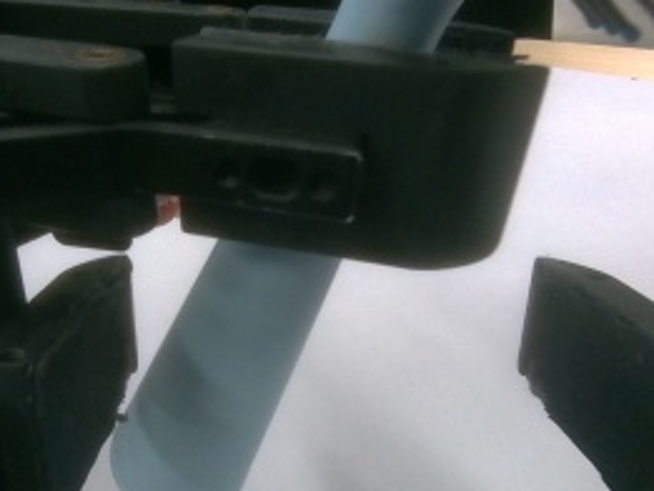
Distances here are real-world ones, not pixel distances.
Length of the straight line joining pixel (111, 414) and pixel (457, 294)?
0.181 m
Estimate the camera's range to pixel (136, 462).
0.104 m
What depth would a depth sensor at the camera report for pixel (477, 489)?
0.177 m
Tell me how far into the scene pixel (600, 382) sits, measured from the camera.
0.100 m
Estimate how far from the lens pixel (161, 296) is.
0.297 m
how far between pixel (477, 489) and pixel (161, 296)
0.191 m
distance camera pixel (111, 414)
0.101 m
